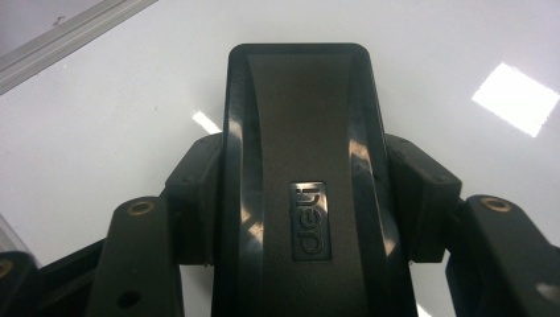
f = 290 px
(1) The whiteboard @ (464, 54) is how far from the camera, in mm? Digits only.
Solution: 153
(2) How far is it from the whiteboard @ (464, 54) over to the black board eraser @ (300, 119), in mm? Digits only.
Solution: 121
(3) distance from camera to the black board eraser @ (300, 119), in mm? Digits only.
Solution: 89
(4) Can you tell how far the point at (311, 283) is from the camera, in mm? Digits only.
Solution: 72
